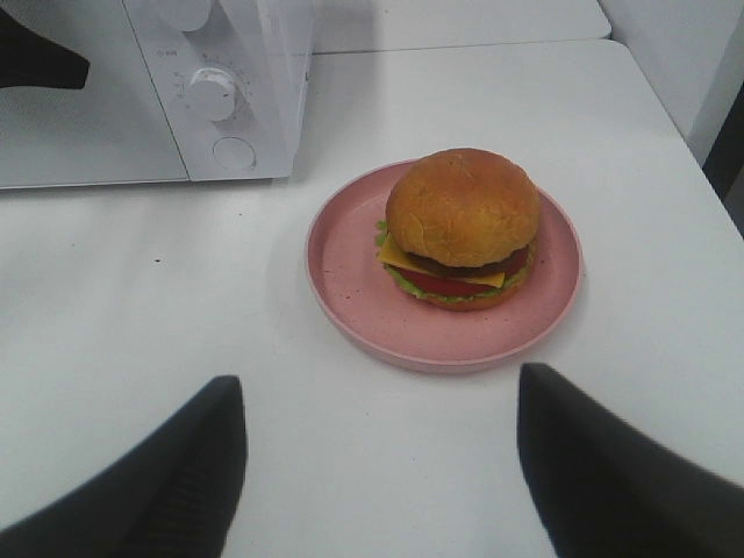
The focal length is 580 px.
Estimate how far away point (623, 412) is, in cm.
38.4
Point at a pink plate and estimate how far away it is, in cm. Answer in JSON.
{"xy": [407, 331], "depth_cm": 42.5}
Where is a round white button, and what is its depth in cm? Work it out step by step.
Location: (234, 151)
Edge pixels: (214, 153), (255, 153)
Size in the image = 255 - 214 = 41 px
Real size: about 3.4 cm
Depth = focal length * real size / size in the image = 580 * 3.4 / 41 = 48.1 cm
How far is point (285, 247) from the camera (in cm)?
49.3
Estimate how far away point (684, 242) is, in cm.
47.9
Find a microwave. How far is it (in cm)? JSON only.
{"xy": [122, 92], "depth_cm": 44.9}
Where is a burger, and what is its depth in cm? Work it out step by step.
Location: (458, 237)
Edge pixels: (458, 149), (458, 309)
Size in the image = 309 - 149 = 160 px
Real size: about 11.4 cm
Depth = focal length * real size / size in the image = 580 * 11.4 / 160 = 41.3 cm
